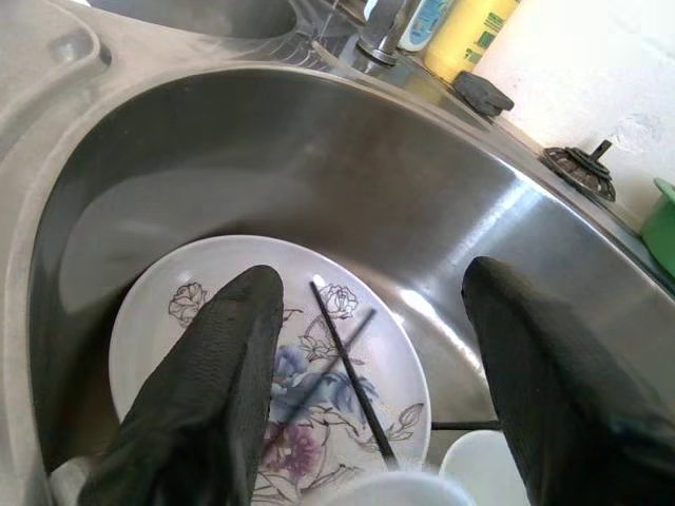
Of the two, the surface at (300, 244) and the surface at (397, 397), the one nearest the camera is the surface at (397, 397).
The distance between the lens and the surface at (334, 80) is 27.5 centimetres.
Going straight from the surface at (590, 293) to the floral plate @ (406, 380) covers 16.1 centimetres.
